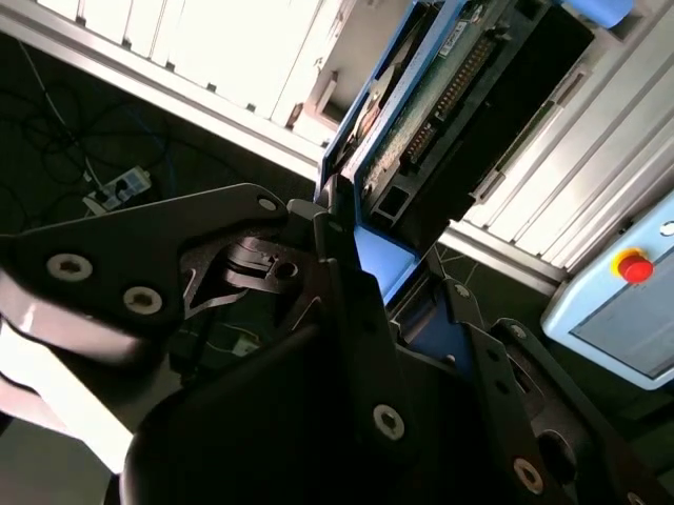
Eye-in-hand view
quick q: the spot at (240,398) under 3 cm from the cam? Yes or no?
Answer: no
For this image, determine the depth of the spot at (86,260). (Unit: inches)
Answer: 2.8 in
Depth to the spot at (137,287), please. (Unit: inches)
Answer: 2.8 in
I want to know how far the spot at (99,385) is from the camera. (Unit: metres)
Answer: 0.065 m
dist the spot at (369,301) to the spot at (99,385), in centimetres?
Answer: 5.4 cm
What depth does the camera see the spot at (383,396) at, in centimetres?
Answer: 7.1 cm
